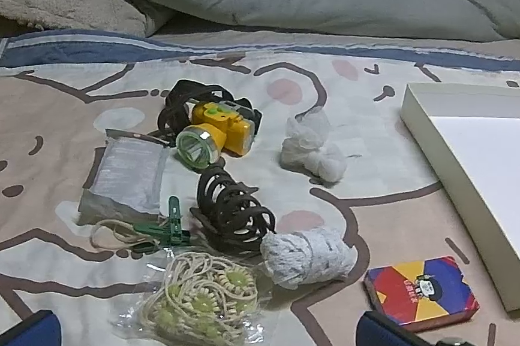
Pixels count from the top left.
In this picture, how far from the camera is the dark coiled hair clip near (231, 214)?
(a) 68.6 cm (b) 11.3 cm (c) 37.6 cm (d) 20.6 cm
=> c
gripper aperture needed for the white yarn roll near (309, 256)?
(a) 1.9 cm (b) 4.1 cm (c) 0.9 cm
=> b
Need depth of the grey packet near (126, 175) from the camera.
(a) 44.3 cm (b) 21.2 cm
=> a
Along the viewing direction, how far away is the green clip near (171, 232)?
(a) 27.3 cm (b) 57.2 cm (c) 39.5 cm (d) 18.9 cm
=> c
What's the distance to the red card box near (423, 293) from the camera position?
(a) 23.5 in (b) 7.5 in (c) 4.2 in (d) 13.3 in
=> d
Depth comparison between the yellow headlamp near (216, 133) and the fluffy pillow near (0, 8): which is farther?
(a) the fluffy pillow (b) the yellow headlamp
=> a
